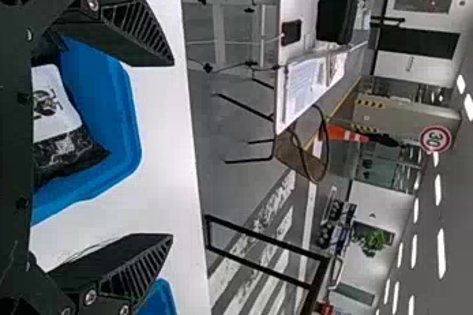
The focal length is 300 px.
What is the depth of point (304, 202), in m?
5.207
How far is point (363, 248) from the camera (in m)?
8.712
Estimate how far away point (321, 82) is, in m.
1.562
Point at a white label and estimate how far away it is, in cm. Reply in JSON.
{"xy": [56, 117], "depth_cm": 28.8}
